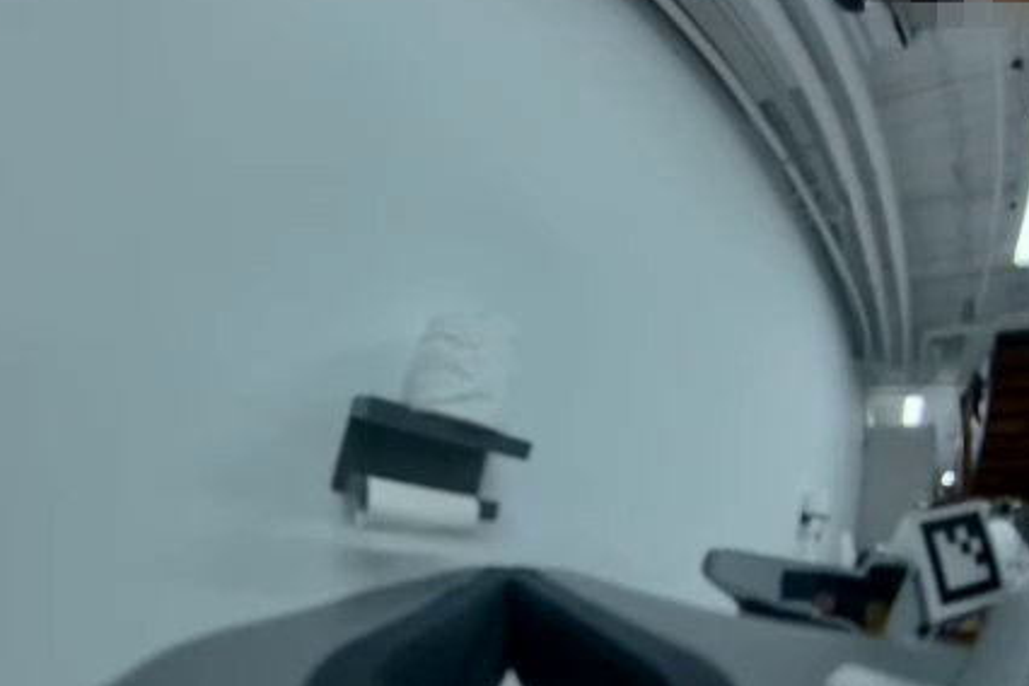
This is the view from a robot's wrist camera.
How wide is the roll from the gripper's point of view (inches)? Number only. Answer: 3.6
